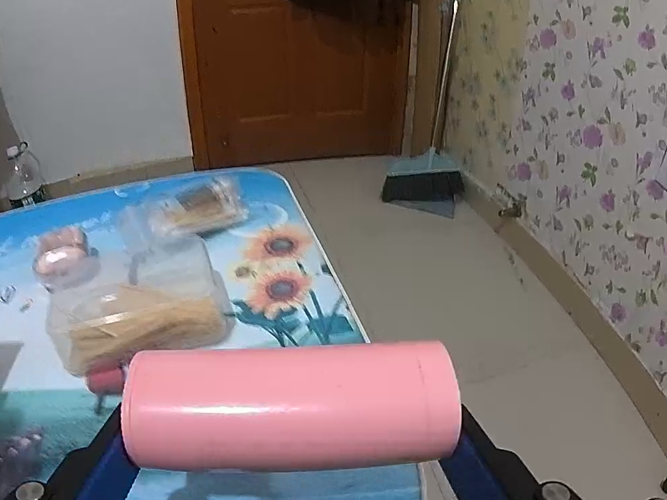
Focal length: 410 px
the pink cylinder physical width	3 cm
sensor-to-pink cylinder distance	9 cm
